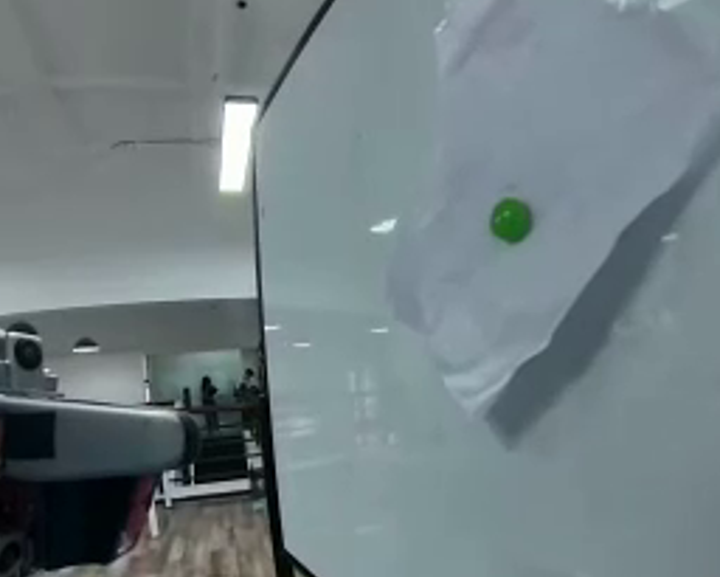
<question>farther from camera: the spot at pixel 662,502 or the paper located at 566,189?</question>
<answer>The paper located at 566,189</answer>
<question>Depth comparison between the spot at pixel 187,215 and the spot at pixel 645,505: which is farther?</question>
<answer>The spot at pixel 187,215</answer>
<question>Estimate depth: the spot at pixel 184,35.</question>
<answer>About 3.11 m</answer>
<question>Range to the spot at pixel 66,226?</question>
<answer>About 4.01 m</answer>
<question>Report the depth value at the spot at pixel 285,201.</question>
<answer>About 0.76 m</answer>
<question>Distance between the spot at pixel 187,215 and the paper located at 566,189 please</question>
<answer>About 4.67 m</answer>
